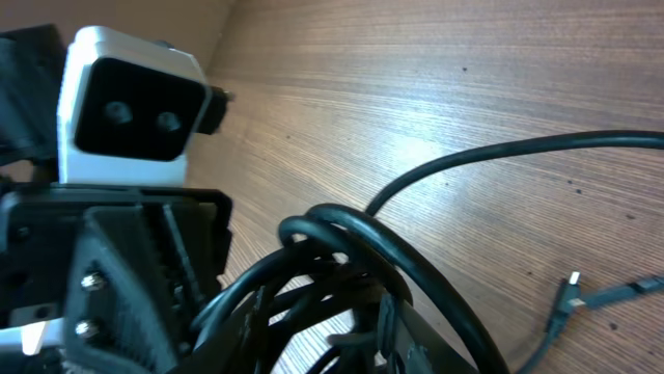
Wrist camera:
[request] Measure how far the surface at x=576, y=33 and the surface at x=398, y=90 are from each other.
[reply] About 6.8 inches.
[request] Which of the surface at x=475, y=304 or the surface at x=400, y=113 is the shorter distance from the camera?
[reply] The surface at x=475, y=304 sits closer.
[request] Please give distance of the surface at x=506, y=345 from the surface at x=89, y=294.
[reply] ~11.4 inches
[request] Measured from the camera, is the surface at x=506, y=345 farther than the surface at x=89, y=294? (yes/no)
[reply] yes
[request] Does the surface at x=398, y=90 or the surface at x=442, y=241 sit farther from the camera?
[reply] The surface at x=398, y=90, I'd say.
[request] Straight-line distance, the surface at x=475, y=304 to the surface at x=400, y=113?
[reply] About 8.4 inches.
[request] Where along the depth axis is the surface at x=576, y=33, counting from the camera?
[reply] 11.2 inches, roughly.
